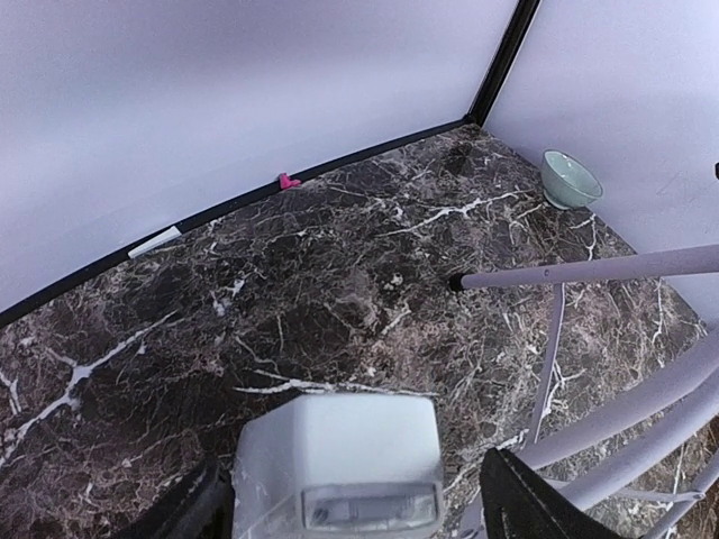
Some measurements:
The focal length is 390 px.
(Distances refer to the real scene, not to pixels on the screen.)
Pixel [280, 505] lies at a distance from pixel [387, 74] of about 20.1 inches.
Of pixel [56, 168] and pixel [457, 35], the more distant from the viewpoint is pixel [457, 35].
Ranking pixel [489, 210] and pixel [88, 148] by depth, the farther comes out as pixel [489, 210].
Of pixel [387, 74] and pixel [280, 505], the one farther from the camera is pixel [387, 74].
Pixel [185, 37] sits 10.0 inches from the camera.
